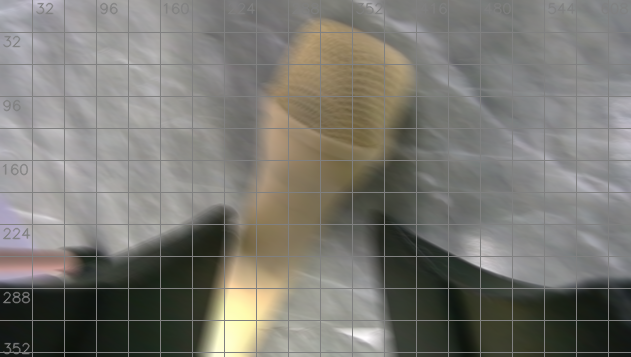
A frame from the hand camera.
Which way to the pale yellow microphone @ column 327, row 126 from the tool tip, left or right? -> Right
